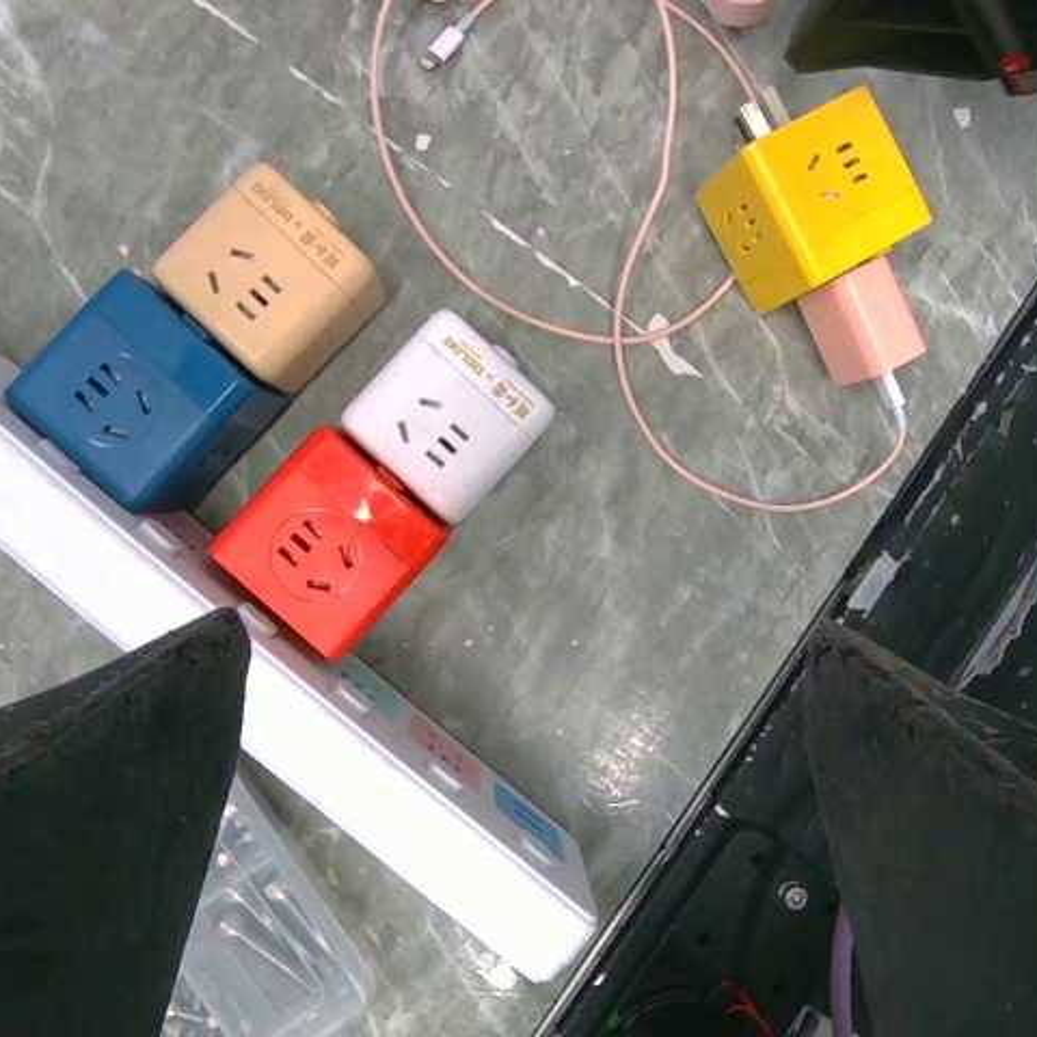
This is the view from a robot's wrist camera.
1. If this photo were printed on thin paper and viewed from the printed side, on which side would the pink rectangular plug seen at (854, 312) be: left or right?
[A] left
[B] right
[B] right
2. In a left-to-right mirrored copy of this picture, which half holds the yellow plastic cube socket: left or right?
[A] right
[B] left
[B] left
